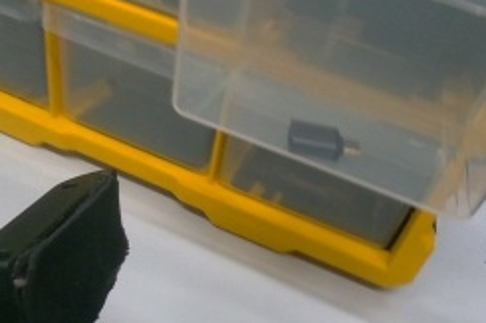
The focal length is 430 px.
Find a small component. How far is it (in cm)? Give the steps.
Pixel: (316, 141)
Endpoints: (289, 135), (357, 149)
Size in pixels = sqrt((357 - 289)^2 + (149 - 135)^2) = 69 px
Physical size: about 2.4 cm
Depth = focal length * physical size / size in pixels = 430 * 2.4 / 69 = 15.0 cm
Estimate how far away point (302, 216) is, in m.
0.27
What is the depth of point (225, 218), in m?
0.28
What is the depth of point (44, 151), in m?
0.30
